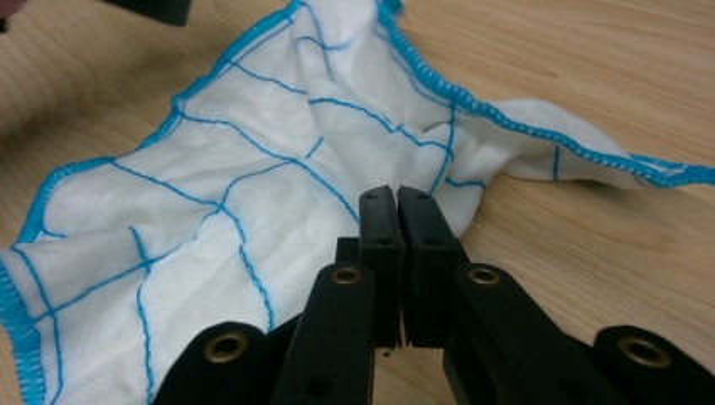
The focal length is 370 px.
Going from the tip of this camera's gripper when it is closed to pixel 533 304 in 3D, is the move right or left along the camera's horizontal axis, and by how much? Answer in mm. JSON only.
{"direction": "right", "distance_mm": 22}

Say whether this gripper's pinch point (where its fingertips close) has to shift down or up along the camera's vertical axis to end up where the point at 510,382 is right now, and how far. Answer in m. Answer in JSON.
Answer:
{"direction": "down", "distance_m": 0.019}

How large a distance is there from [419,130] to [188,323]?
12.2 cm

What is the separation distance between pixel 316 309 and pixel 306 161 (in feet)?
0.390

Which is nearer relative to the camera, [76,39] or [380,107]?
[380,107]

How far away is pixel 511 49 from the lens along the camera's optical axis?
0.197 m

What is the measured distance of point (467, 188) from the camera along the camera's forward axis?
0.148 metres

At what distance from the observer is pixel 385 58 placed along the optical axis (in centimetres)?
19.7

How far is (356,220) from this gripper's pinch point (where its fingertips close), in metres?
0.035

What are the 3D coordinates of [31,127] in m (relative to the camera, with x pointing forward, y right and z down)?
(0.226, -0.202, -0.046)

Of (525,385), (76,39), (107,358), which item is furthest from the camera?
(76,39)

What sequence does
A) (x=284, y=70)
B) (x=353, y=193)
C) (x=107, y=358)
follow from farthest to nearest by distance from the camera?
(x=284, y=70), (x=353, y=193), (x=107, y=358)

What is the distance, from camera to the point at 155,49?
0.825 ft

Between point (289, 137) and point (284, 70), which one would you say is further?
point (284, 70)

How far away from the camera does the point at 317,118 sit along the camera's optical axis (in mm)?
184

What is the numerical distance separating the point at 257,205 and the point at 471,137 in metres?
0.098

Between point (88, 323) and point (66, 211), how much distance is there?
0.067 meters

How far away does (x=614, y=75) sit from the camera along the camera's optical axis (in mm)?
177

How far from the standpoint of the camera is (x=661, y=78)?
0.172 metres

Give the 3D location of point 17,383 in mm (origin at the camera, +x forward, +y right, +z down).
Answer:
(126, -117, 63)

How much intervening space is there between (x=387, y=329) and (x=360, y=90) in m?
0.138

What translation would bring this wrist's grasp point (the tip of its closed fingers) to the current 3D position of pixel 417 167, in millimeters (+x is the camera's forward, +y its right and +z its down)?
(39, 16, -21)

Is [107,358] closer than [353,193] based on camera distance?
Yes

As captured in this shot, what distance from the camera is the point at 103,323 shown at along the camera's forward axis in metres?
0.132

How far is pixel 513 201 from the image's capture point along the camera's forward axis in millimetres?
149

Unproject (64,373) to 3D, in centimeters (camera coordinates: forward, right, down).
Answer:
(11.9, -9.6, 5.6)

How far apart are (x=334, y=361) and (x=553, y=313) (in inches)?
4.04
